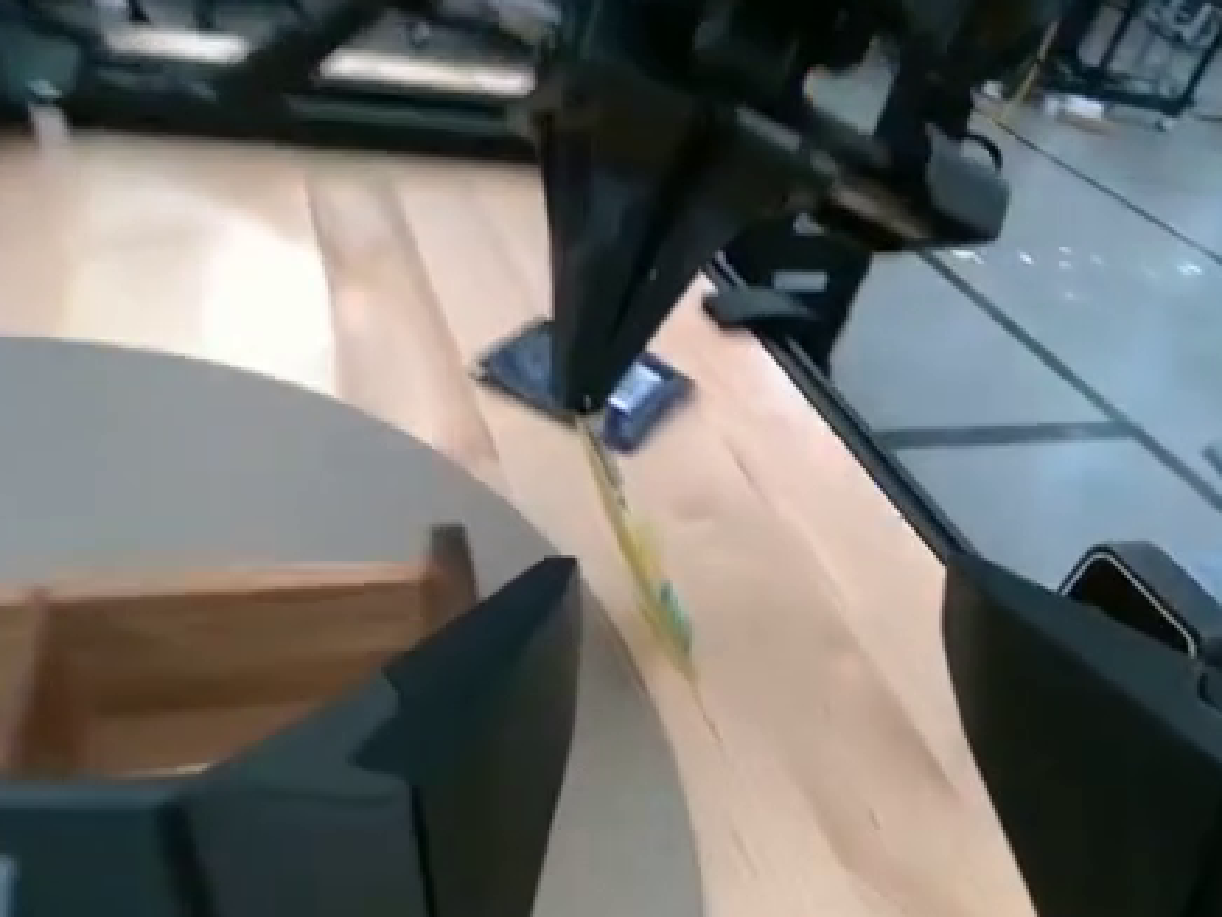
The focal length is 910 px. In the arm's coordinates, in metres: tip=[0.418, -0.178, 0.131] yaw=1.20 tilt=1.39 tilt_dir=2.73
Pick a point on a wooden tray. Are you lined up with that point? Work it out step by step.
Wooden tray: at (77, 677)
Going straight down, the gripper lands: below the image
Gap right in the image ≈ -0.118 m
Gap up in the image ≈ 0.052 m
Image right, in the arm's axes = (cos(yaw), sin(yaw)) = (cos(1.20), sin(1.20)) = (0.362, 0.932)
Image up, in the arm's axes = (-sin(yaw), cos(yaw)) = (-0.932, 0.362)
Move = gap right × image right + gap up × image up = -0.118 × (0.362, 0.932) + 0.052 × (-0.932, 0.362) = (-0.091, -0.091) m
New position = tip + move = (0.418, -0.178) + (-0.091, -0.091) = (0.327, -0.269) m
Distance to move = √((-0.091)² + (-0.091)²) = 0.129 m
Lined up (within 0.02 m)? 0.129 ≥ 0.02, so no
